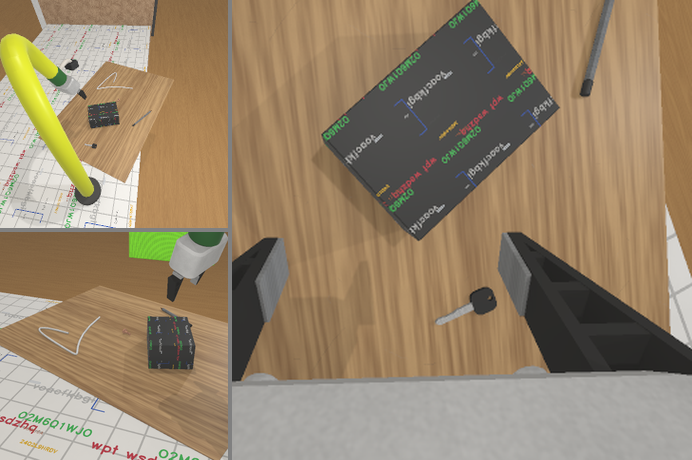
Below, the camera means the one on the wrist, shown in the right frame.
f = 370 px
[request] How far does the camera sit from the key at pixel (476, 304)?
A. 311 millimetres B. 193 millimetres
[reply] A. 311 millimetres
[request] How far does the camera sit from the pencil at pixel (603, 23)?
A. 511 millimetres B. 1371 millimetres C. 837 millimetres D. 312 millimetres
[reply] D. 312 millimetres
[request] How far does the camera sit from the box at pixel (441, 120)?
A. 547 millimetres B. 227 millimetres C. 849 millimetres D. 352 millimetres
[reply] B. 227 millimetres
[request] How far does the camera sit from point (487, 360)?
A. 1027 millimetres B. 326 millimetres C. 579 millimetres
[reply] B. 326 millimetres
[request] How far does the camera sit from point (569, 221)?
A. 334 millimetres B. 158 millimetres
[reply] A. 334 millimetres
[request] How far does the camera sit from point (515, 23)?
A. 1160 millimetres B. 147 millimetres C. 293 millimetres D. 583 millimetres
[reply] C. 293 millimetres
